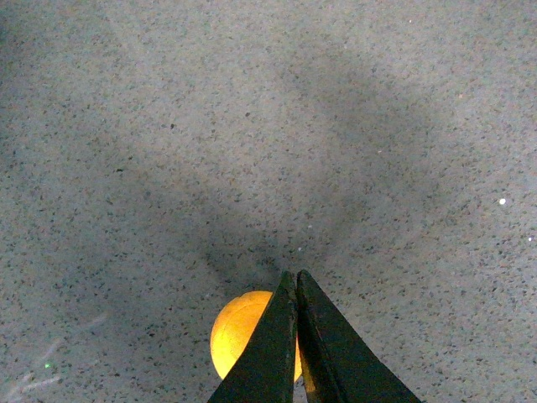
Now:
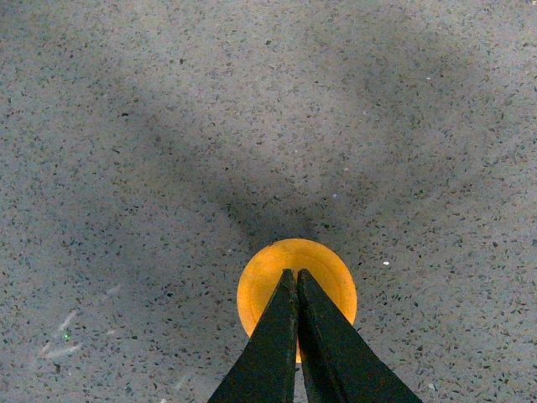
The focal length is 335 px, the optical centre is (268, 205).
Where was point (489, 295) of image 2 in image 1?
[426, 338]
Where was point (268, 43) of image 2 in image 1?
[247, 114]
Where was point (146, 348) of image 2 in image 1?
[127, 385]
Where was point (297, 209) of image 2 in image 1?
[267, 260]
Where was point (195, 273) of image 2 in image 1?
[175, 315]
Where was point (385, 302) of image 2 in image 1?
hidden
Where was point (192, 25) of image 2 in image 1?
[183, 95]
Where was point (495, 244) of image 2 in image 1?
[431, 294]
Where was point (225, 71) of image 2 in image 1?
[209, 137]
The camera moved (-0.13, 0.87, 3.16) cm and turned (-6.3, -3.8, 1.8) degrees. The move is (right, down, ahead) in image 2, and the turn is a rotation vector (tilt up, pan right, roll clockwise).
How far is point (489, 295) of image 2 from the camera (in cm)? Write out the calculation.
In image 1: (426, 338)
Lens distortion: small
Corrected for the turn = (426, 338) rotated by (6.3, 3.8, -1.8) degrees = (451, 295)
Disparity in x = 451 − 489 = -38 px
Pixels from centre = 451 − 268 = 183 px
Depth = (focal length × move right − pixels from centre × move ahead) / disparity = (335 × (-0.13) − 183 × 3.16) / (-38) = (-43.55 − 578.28) / (-38) = -621.83 / (-38) = 16.4 cm
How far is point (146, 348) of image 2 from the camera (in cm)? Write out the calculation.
In image 1: (127, 385)
Lens distortion: small
Corrected for the turn = (127, 385) rotated by (6.3, 3.8, -1.8) degrees = (163, 340)
Disparity in x = 163 − 146 = 17 px
Pixels from centre = 163 − 268 = -105 px
Depth = (focal length × move right − pixels from centre × move ahead) / disparity = (335 × (-0.13) − (-105) × 3.16) / 17 = (-43.55 − (-331.8)) / 17 = 288.25 / 17 = 17.0 cm
